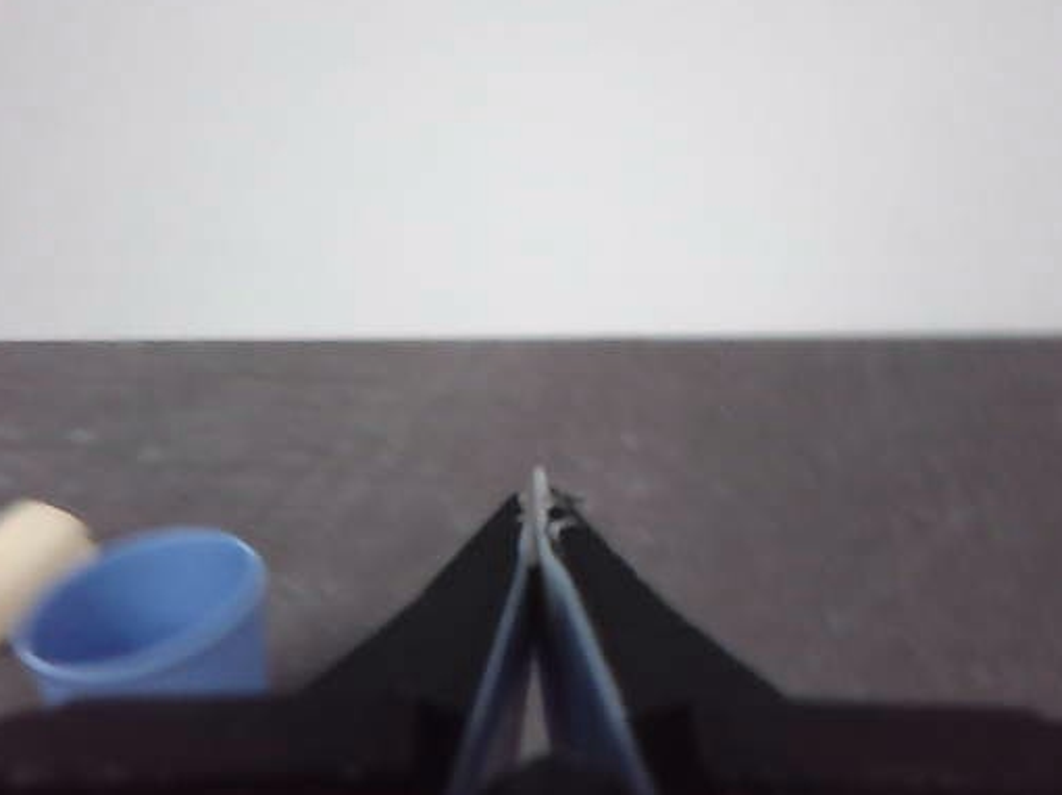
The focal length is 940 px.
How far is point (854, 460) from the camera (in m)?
0.579
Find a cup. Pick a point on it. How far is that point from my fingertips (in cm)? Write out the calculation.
Where the fingertips would meet: at (536, 517), depth ≈ 13.4 cm
Cup: at (157, 619), depth ≈ 35.5 cm
Ahead = object depth − fingertip depth = 35.5 − 13.4 = 22.1 cm
Right of the fingertips ≈ -14.3 cm
Down from the fingertips ≈ 8.1 cm
Straight-line distance = √(ahead² + right² + down²) = √(22.1² + (-14.3)² + 8.1²) = 27.5 cm
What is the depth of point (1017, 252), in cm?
69.1
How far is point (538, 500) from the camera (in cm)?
12.9
